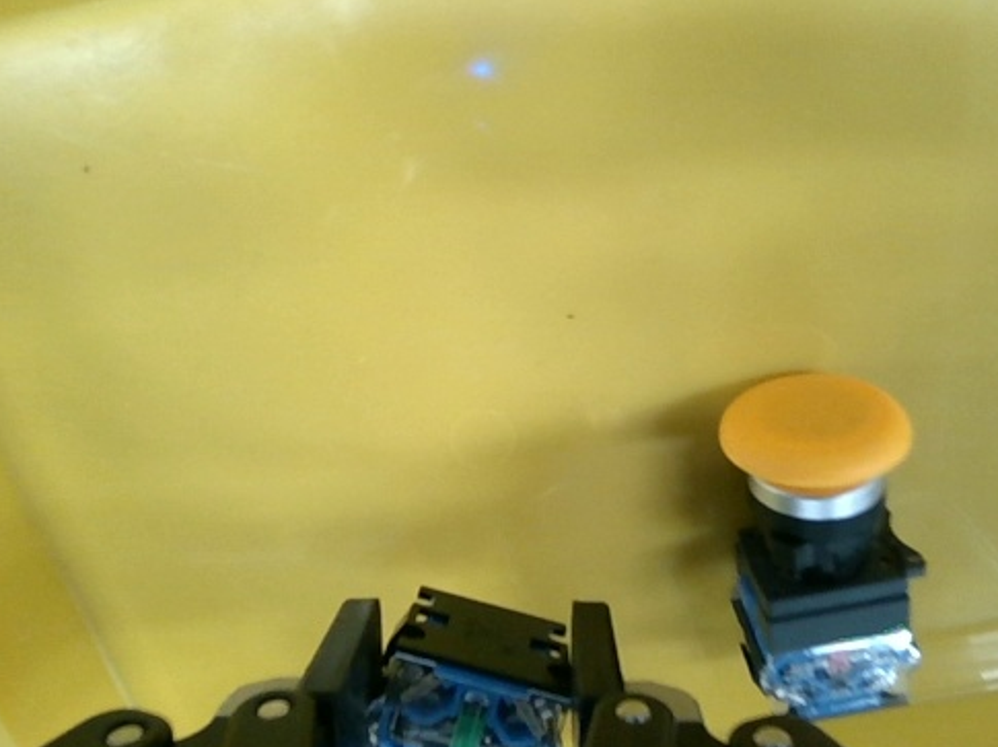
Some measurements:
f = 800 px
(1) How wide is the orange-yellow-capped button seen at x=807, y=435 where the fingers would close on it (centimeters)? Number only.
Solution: 3.9
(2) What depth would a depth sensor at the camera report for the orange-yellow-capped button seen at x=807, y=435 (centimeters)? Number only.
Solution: 17.3
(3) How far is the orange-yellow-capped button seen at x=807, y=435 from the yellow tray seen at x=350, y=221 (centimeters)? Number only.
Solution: 11.0
